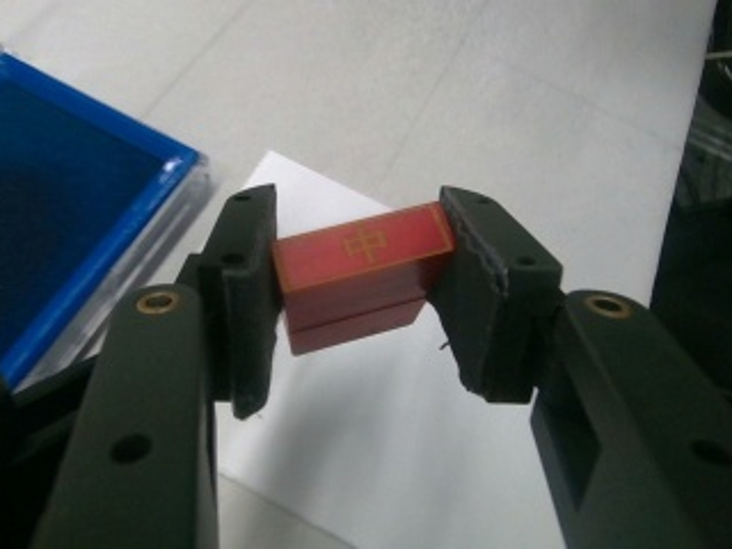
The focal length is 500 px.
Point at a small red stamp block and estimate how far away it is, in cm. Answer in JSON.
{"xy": [357, 268], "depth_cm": 9.4}
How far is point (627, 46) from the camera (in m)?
0.241
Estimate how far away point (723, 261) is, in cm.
22.0
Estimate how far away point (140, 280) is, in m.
0.162
